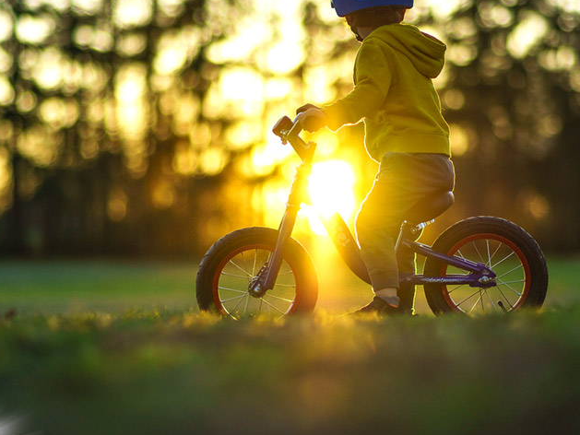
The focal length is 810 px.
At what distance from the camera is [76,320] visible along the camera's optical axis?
359cm

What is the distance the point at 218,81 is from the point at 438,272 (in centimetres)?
2391

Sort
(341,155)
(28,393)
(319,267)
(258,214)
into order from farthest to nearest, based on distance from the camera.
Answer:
(258,214) → (341,155) → (319,267) → (28,393)

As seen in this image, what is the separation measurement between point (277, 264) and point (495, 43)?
26594mm

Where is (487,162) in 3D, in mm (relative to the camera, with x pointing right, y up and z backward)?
(7343, 2042, -29896)

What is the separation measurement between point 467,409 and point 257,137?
25.8 metres

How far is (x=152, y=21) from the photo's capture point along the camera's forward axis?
27.8 meters

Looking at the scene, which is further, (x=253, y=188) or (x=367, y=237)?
(x=253, y=188)

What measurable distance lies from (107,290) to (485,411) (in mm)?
13493

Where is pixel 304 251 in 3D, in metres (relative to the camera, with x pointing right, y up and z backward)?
(0.08, -0.19, -4.49)

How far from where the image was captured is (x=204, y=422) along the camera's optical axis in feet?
5.63

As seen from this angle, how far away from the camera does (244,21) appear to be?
27.5 m

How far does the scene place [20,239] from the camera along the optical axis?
29.5 meters

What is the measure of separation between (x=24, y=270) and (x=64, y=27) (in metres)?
9.97

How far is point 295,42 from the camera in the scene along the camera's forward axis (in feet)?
88.3

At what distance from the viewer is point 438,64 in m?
4.38

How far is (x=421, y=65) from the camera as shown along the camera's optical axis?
14.1ft

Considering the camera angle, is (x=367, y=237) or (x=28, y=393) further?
(x=367, y=237)

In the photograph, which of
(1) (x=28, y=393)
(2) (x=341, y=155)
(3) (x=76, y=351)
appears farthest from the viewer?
(2) (x=341, y=155)

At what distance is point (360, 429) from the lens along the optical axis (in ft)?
5.72

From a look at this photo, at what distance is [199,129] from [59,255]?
23.0 ft

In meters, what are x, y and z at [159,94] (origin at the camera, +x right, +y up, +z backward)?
(-4.62, 4.34, -28.46)

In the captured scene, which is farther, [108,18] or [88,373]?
[108,18]
